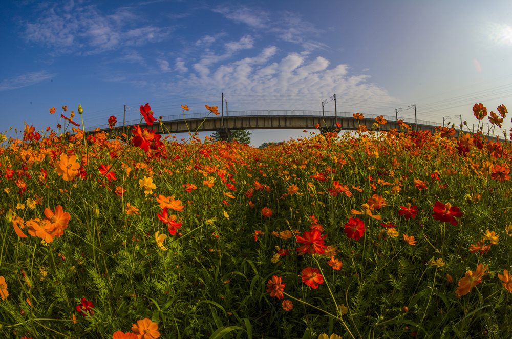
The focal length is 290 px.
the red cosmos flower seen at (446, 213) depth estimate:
59.6 centimeters
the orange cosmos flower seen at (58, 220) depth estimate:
50.7 centimeters
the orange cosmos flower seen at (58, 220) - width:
4.9 centimeters
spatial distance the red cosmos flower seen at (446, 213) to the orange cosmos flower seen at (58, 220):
75.4 centimeters
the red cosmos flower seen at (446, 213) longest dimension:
6.2 centimeters
